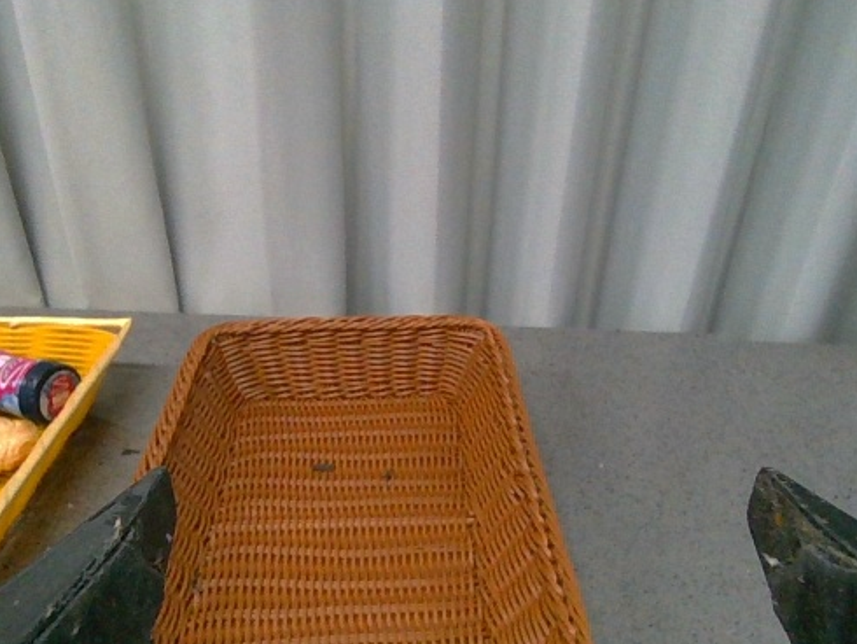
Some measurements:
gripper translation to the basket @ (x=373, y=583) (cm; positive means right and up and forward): (-1.9, -26.5, +20.3)
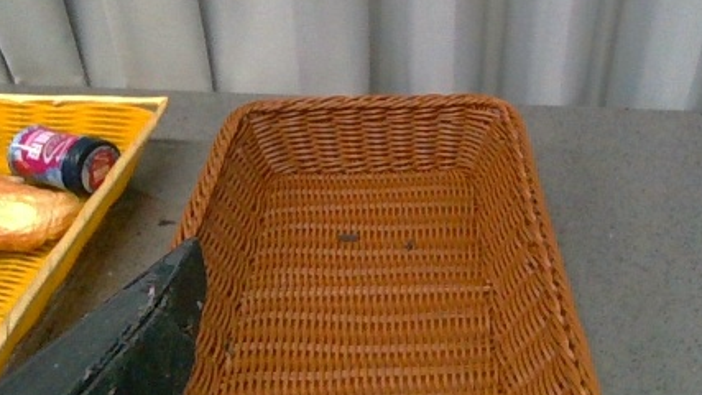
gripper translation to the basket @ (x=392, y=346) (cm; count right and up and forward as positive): (-1.9, -26.4, +20.3)
